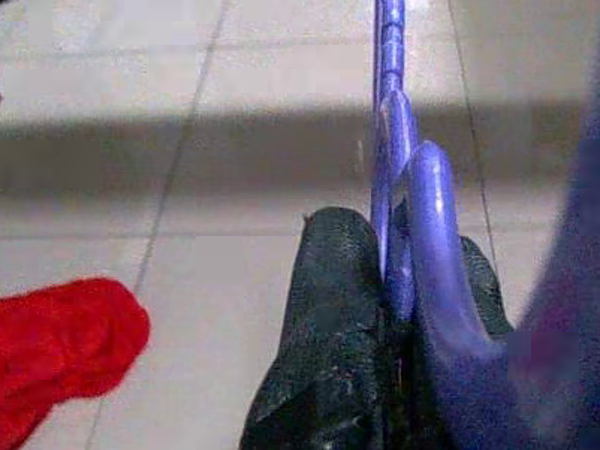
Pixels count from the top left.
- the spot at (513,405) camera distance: 5.9 centimeters.
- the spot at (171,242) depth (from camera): 102.2 centimeters.
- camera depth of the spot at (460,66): 120.8 centimeters.
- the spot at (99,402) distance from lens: 86.4 centimeters.
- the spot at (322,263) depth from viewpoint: 7.8 centimeters.
